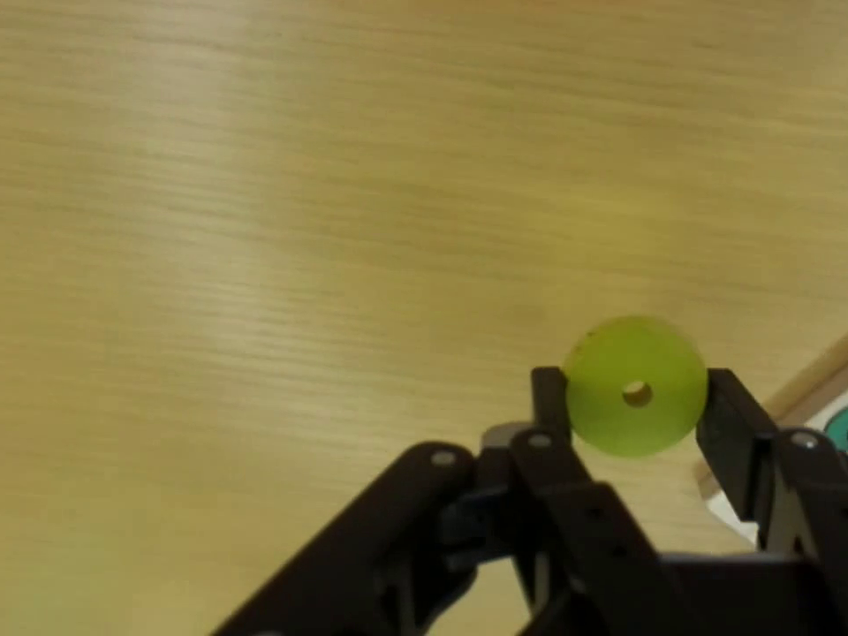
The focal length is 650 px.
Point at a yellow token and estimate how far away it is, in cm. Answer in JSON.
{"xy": [606, 423], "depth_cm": 16.1}
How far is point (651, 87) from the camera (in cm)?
19.8
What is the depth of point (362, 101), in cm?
20.4
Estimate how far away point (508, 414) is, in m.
0.25
